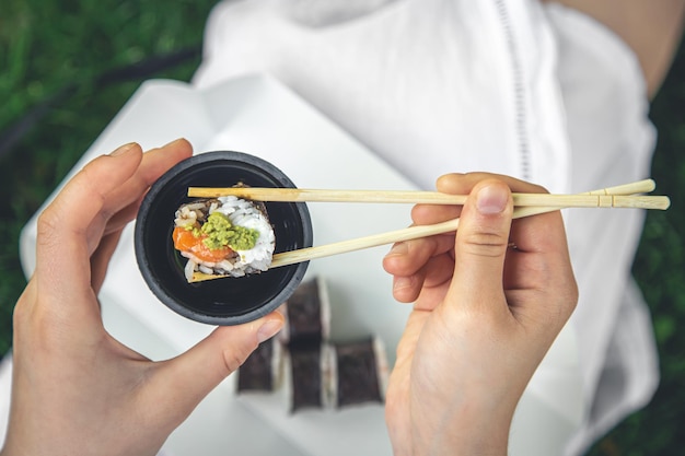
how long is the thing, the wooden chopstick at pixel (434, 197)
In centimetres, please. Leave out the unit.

20

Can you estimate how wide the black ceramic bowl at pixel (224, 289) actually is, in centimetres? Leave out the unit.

7

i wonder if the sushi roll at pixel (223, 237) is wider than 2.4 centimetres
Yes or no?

Yes

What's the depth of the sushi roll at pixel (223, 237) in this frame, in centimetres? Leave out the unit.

39

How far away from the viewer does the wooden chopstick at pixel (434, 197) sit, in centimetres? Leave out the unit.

41

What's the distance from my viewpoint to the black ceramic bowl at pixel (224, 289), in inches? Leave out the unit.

17

